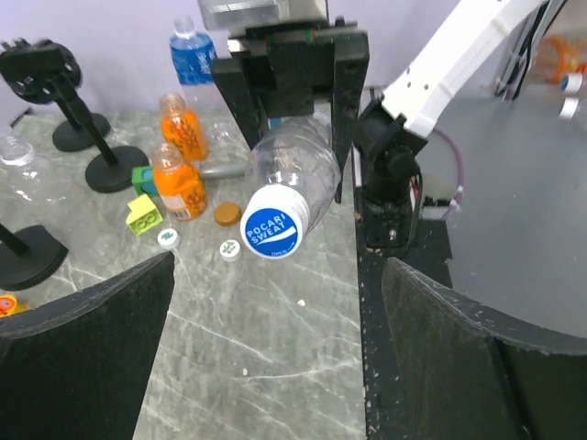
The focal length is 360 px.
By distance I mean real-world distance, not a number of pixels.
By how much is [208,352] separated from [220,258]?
0.435ft

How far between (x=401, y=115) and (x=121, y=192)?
18.23 inches

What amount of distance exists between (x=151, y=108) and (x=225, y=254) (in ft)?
1.55

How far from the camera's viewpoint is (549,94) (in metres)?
0.67

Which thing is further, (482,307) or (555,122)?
(555,122)

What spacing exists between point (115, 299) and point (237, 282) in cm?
38.7

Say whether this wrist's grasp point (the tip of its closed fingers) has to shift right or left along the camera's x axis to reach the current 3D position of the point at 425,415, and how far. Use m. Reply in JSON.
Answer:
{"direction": "right", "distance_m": 0.043}

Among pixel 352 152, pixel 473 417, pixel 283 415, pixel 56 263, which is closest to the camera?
pixel 473 417

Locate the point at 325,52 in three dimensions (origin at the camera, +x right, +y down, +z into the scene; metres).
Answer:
(0.020, -0.105, 0.221)

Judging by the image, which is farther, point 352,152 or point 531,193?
point 352,152

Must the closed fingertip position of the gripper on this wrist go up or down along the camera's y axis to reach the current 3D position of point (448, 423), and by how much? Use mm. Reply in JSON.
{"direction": "down", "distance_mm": 31}

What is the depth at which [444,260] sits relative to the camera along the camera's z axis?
0.47 metres

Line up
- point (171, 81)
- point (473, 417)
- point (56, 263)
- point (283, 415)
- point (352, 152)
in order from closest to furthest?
1. point (473, 417)
2. point (283, 415)
3. point (56, 263)
4. point (352, 152)
5. point (171, 81)

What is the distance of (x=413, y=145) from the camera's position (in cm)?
43.9

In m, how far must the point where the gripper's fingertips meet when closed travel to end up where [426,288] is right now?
0.06

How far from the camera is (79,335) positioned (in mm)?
83

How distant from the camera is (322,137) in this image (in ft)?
0.78

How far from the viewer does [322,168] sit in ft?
0.66

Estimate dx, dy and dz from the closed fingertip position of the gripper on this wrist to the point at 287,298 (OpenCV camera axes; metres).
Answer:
(0.000, 0.080, 0.313)

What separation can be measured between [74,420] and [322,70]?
0.737 ft

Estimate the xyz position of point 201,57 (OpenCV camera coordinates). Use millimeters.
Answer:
(-139, -252, 545)

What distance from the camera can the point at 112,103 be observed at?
2.586ft

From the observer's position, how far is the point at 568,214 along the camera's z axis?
1.647 ft

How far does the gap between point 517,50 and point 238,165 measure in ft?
1.70

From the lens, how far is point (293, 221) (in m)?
0.16

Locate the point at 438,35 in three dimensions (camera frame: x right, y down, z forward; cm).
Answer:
(16.1, -20.6, 39.2)
